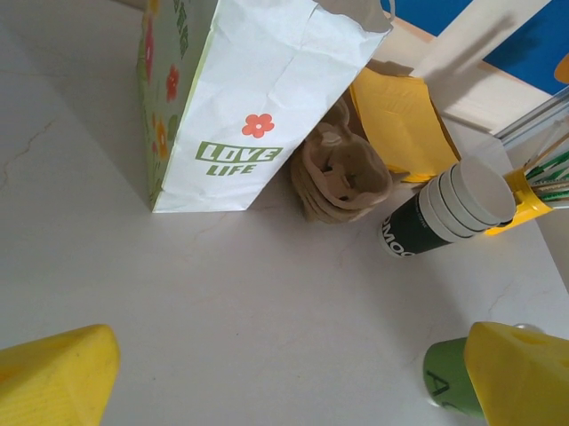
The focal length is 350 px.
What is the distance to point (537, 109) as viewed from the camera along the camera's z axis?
0.81 metres

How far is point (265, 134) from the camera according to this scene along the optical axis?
285 mm

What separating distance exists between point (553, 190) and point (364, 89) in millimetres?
346

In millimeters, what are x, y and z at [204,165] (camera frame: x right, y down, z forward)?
(-70, -41, 303)

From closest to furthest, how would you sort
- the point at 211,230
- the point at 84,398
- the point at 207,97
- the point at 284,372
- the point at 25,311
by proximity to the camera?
1. the point at 84,398
2. the point at 207,97
3. the point at 25,311
4. the point at 284,372
5. the point at 211,230

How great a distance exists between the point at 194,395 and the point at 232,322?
0.07m

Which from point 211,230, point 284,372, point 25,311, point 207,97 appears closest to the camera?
point 207,97

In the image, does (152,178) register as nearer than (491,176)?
Yes

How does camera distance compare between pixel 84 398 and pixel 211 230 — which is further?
pixel 211 230

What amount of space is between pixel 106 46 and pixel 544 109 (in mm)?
903

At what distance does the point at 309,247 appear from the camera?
446 mm

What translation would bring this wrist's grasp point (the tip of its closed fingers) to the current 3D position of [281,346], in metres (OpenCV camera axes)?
(-0.005, 0.108, 0.278)

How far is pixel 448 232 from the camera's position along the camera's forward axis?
1.365 ft

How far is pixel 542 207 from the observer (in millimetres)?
556

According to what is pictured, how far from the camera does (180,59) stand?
0.25 metres

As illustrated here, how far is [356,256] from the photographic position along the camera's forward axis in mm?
474

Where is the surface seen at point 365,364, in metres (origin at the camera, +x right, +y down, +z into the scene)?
(0.095, 0.179, 0.410)

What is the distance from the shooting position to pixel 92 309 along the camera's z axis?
1.007 ft

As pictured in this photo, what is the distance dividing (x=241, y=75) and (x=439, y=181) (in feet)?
0.96

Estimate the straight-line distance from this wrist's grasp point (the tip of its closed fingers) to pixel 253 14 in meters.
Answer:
0.17

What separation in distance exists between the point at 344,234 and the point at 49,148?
35.9 centimetres

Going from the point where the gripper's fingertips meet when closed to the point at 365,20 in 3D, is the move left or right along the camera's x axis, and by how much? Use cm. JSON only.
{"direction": "right", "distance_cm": 4.8}

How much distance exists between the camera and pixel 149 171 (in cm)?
38.1

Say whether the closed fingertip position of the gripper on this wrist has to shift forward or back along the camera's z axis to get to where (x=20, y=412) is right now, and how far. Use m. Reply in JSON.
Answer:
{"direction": "back", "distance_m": 0.031}

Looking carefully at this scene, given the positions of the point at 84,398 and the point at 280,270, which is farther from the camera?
the point at 280,270

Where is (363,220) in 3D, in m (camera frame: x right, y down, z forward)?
(0.114, 0.012, 0.511)
